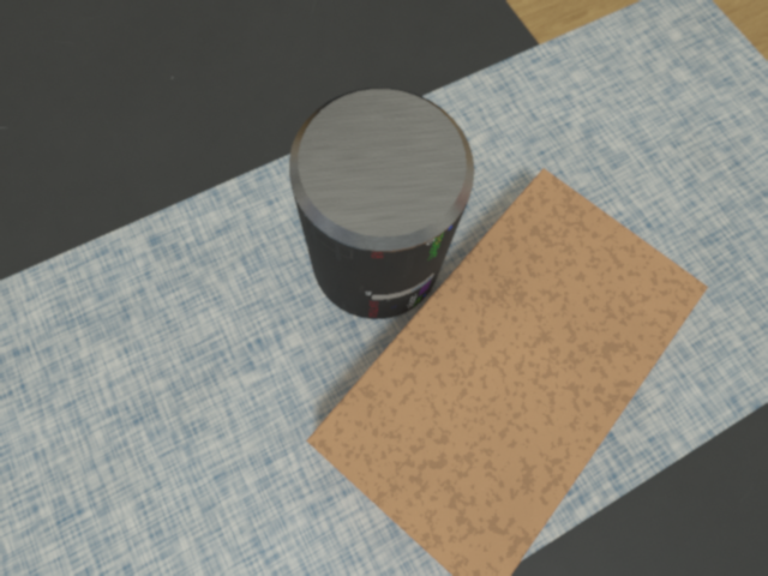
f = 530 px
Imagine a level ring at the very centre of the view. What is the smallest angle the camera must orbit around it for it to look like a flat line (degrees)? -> 72
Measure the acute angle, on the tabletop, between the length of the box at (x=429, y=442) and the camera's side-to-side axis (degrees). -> 50
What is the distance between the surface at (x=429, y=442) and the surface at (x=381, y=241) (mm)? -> 100
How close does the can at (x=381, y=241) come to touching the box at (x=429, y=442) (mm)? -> 6
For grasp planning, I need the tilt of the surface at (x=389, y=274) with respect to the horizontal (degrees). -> 90
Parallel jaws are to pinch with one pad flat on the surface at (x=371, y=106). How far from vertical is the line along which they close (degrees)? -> 0
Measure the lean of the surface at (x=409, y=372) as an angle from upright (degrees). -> 90
